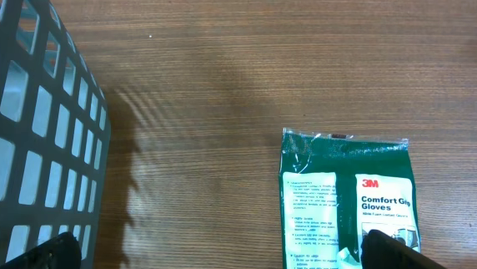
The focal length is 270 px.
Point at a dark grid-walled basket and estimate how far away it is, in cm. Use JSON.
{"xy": [32, 122], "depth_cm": 14.3}
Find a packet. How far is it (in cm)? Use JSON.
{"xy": [346, 175], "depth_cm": 27.0}
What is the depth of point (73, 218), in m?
0.192
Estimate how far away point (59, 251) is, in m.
0.079
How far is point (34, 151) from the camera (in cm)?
14.4
